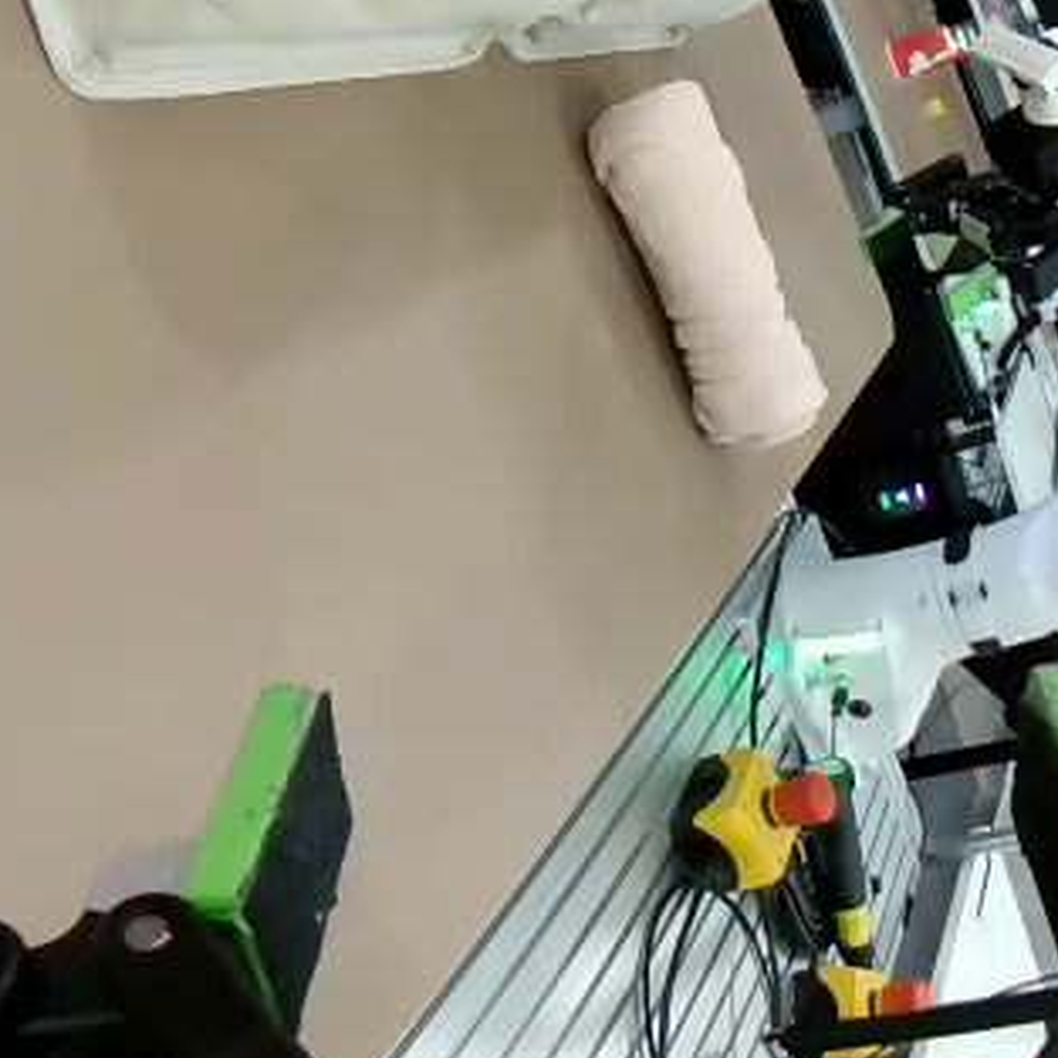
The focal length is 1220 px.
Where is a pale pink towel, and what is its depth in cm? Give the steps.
Location: (660, 160)
Edges: (638, 100), (778, 440)
Span in the image = sqrt((778 - 638)**2 + (440 - 100)**2) = 368 px
Actual span ~ 20.7 cm
Distance = focal length * actual span / span in the image = 1220 * 20.7 / 368 = 68.6 cm
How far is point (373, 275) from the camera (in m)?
0.485
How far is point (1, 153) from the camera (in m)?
0.332
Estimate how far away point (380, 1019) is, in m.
0.357
